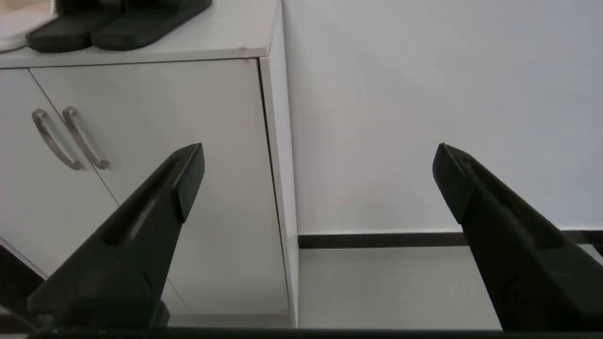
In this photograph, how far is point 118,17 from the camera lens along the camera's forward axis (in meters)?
0.356

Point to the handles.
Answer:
(83, 144)

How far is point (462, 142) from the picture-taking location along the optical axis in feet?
2.110
